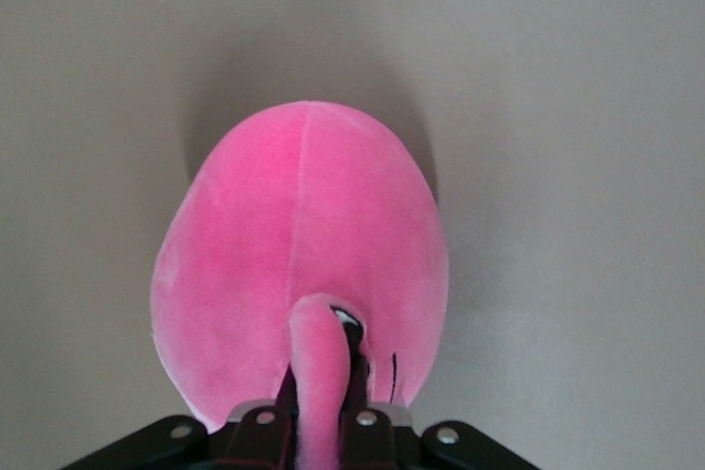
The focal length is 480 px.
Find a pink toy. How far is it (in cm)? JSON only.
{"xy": [306, 216], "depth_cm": 18.9}
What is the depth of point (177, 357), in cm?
19.6
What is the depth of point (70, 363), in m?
0.40
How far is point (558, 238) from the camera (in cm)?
27.6
